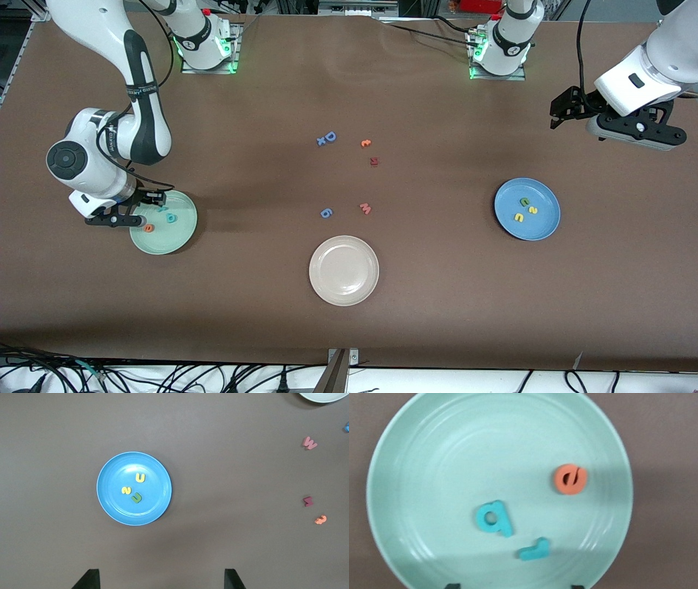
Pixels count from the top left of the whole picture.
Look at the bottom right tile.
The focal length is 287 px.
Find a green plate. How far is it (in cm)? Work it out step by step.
Position in the image: (430, 449)
Edge pixels: (378, 442), (621, 544)
Apparent size = sqrt((621 - 378)^2 + (544 - 442)^2) = 264 px
True size: about 19.7 cm
Depth = focal length * true size / apparent size = 287 * 19.7 / 264 = 21.4 cm
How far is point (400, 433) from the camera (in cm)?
20.1
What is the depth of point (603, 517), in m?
0.239
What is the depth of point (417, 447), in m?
0.214
